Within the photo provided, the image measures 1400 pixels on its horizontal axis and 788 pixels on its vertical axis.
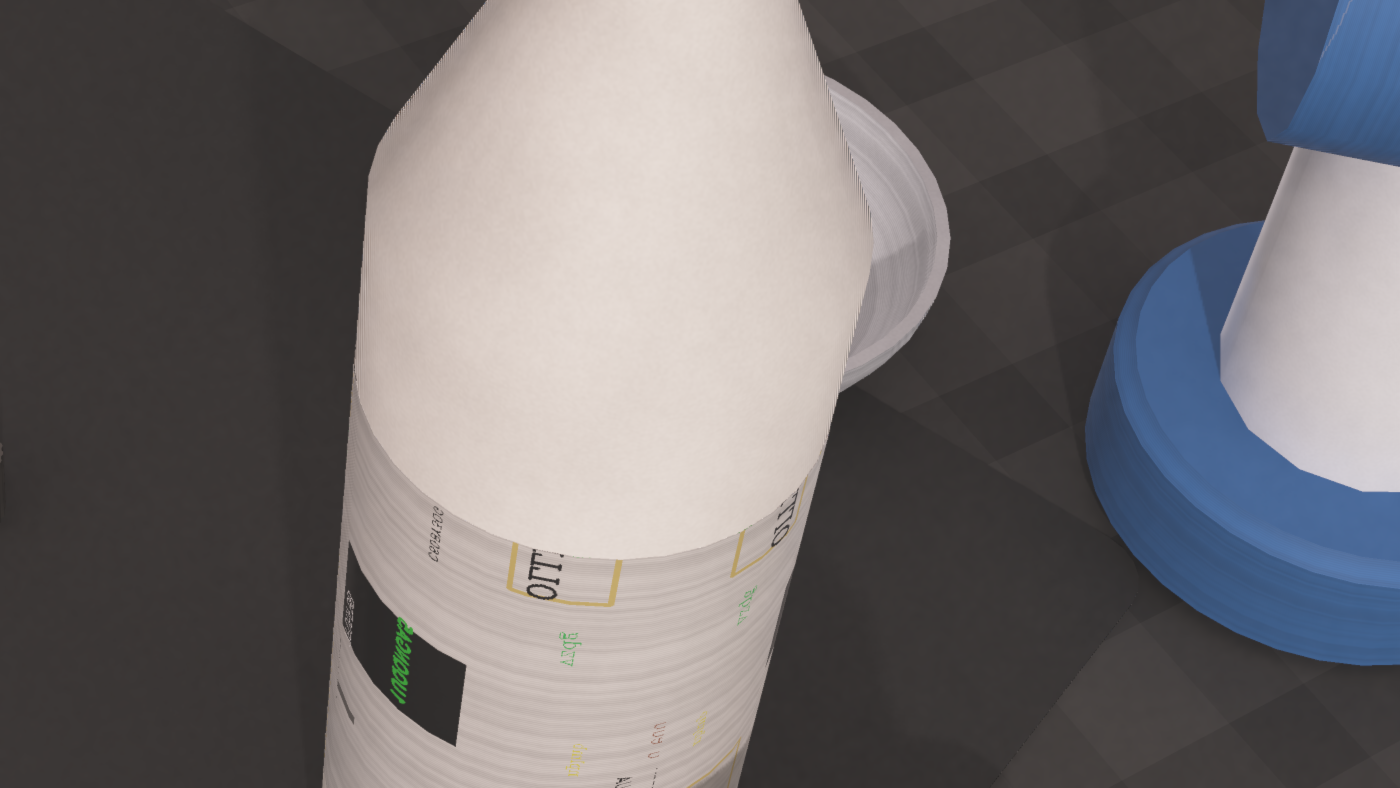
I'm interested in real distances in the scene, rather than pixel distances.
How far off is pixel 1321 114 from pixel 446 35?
26.3cm

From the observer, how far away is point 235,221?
69.3cm

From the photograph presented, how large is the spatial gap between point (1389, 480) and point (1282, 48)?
0.106 meters

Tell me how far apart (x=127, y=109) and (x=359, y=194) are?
60 millimetres

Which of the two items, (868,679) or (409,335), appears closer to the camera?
(409,335)

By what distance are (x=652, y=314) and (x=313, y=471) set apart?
0.243 meters

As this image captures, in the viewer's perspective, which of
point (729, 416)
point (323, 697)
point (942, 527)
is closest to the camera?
point (729, 416)

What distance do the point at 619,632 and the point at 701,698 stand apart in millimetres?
31

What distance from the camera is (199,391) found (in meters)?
0.658

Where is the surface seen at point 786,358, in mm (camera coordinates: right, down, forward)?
(12, -5, 432)

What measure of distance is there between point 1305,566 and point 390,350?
0.835ft

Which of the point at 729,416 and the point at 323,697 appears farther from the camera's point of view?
the point at 323,697

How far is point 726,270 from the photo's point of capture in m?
0.419

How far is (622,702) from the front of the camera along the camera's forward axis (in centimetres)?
48.0

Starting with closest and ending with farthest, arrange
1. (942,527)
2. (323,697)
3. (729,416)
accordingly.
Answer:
1. (729,416)
2. (323,697)
3. (942,527)

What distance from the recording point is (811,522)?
0.657 metres

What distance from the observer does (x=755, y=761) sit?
24.16 inches

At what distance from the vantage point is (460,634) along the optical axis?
47.2 centimetres

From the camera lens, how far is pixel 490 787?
49.8 cm

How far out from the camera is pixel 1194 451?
63.9 cm

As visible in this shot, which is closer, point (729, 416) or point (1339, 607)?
point (729, 416)

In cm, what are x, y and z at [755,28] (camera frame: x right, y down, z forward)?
(0.7, -4.9, 40.7)

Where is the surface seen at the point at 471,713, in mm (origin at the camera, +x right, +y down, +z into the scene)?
(-37, 51, 485)
